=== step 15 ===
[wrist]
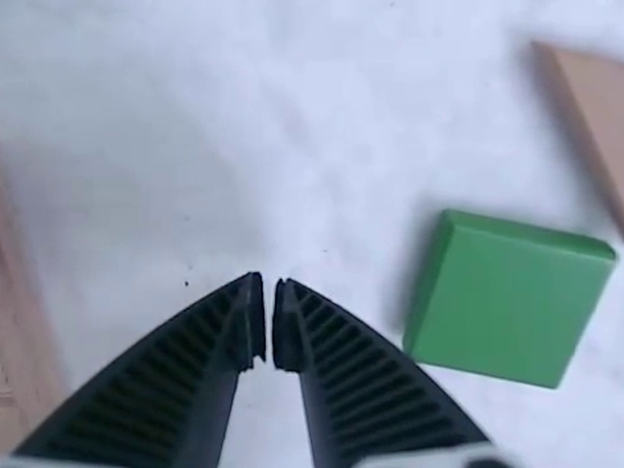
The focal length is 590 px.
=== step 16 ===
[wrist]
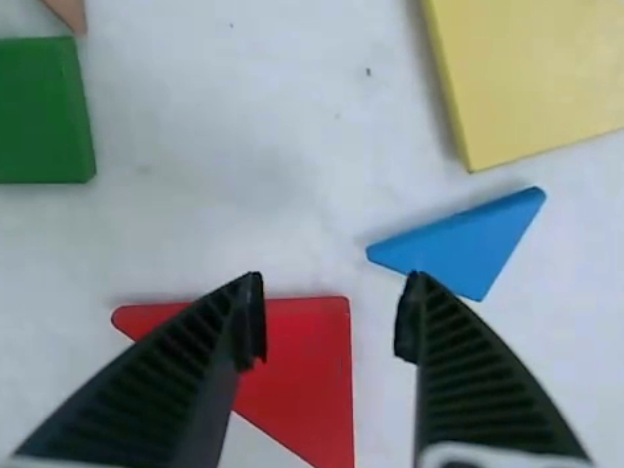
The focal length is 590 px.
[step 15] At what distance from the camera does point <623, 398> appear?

The camera sees point <623, 398> at a depth of 150 millimeters.

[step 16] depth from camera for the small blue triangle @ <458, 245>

The small blue triangle @ <458, 245> is at a depth of 158 millimeters.

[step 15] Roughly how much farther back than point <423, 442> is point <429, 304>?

From the viewpoint, point <429, 304> is farther than point <423, 442> by approximately 46 millimeters.

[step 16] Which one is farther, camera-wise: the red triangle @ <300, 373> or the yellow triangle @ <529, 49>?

Of the red triangle @ <300, 373> and the yellow triangle @ <529, 49>, the more remote from the camera is the red triangle.

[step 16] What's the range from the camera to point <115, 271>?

The depth at point <115, 271> is 170 millimeters.

